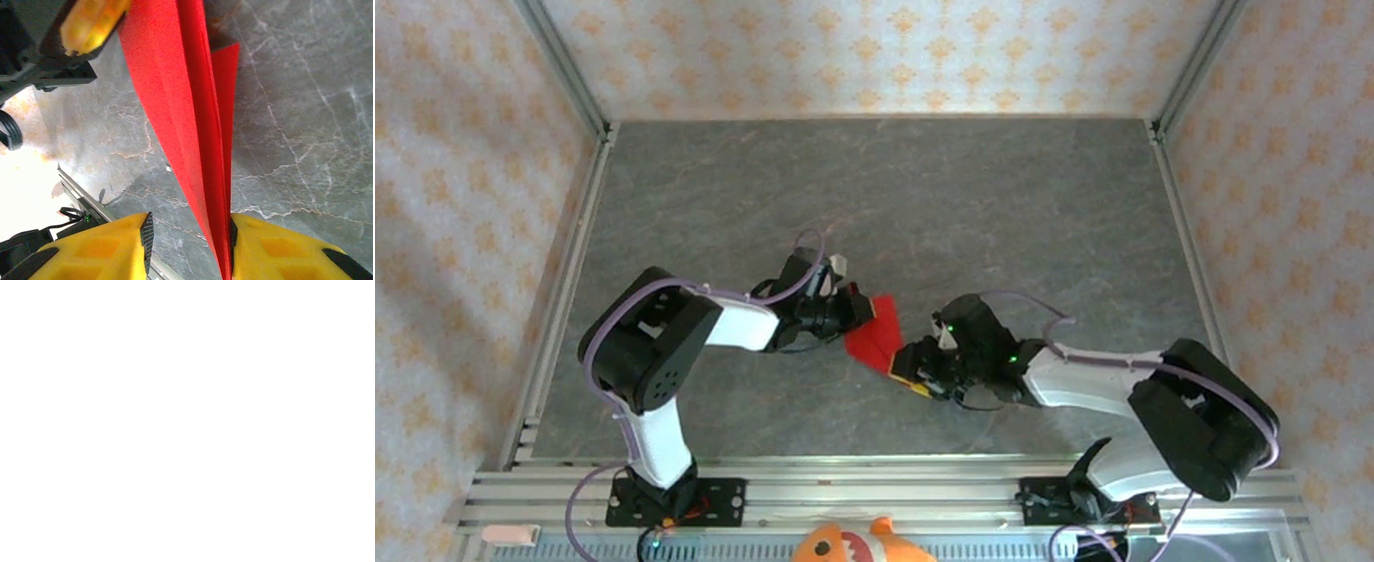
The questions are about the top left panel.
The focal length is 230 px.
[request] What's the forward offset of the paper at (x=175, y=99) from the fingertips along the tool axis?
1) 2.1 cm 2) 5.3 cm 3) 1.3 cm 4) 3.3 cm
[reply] 4
